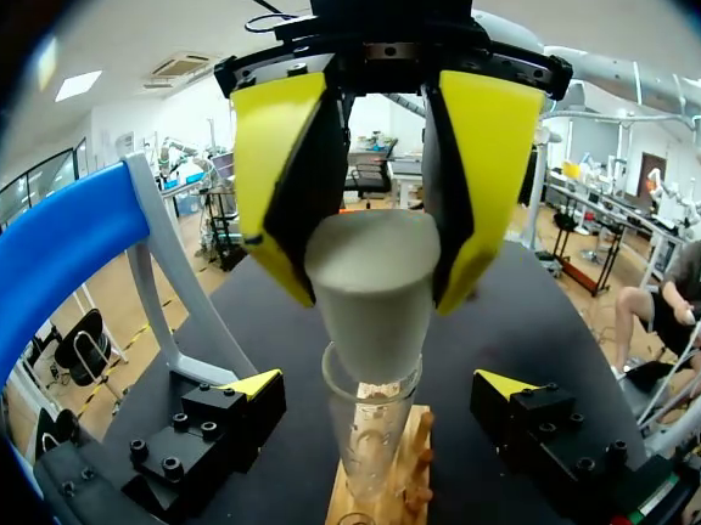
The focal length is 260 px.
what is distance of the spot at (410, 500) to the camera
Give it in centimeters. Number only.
13.6

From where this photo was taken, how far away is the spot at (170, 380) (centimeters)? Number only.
26.5

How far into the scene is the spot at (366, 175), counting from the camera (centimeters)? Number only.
275.1

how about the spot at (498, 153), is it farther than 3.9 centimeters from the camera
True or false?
True

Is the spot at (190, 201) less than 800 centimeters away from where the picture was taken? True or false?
True

